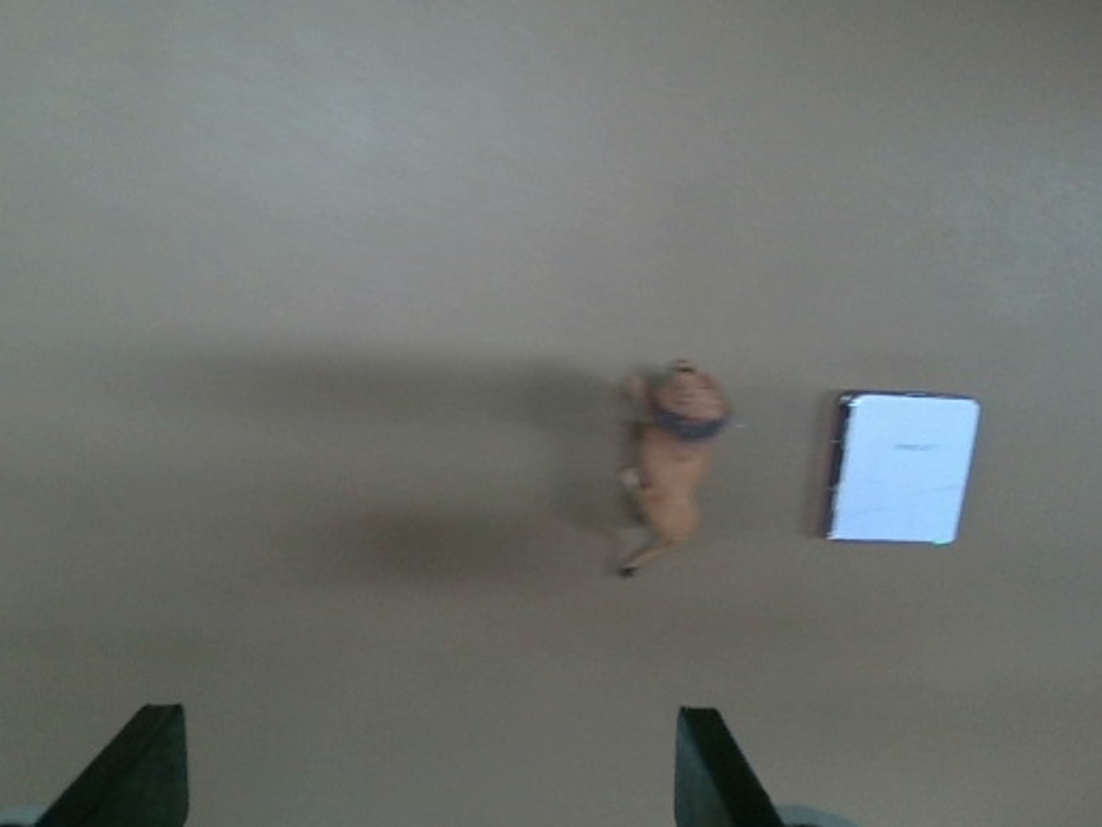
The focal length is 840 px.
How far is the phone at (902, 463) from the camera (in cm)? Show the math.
Physical span ≈ 8.5 cm
Edges: (895, 539), (909, 394)
Span in pixels = √((909 − 895)² + (539 − 394)²) = 146 px
Depth = focal length × physical span ÷ span in pixels = 840 × 8.5 ÷ 146 = 48.9 cm
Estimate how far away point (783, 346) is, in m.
0.450
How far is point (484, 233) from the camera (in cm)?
41.8
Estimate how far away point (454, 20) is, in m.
0.395
